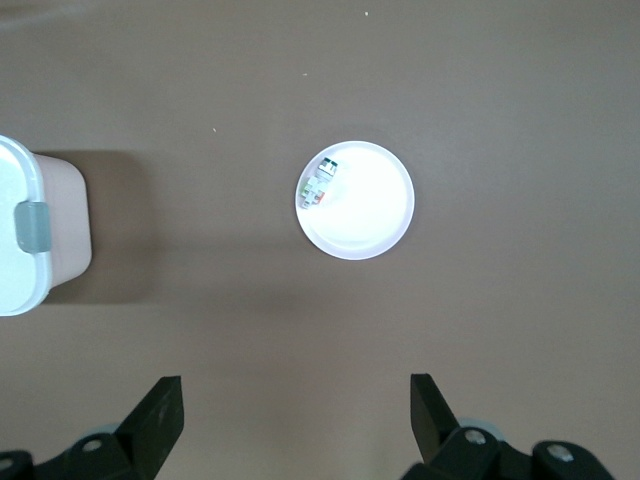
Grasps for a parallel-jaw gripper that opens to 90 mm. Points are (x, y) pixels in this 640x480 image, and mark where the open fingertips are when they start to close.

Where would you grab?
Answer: [[305, 176], [334, 190]]

